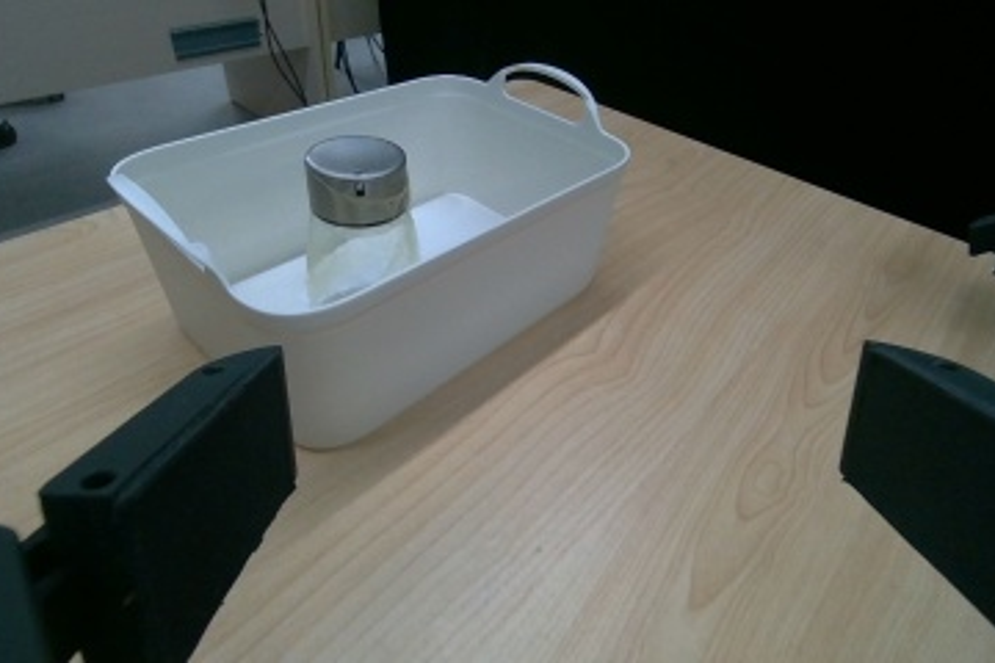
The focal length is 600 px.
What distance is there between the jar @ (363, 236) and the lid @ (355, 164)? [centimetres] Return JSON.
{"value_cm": 3.5}
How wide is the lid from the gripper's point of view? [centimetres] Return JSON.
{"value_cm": 4.8}
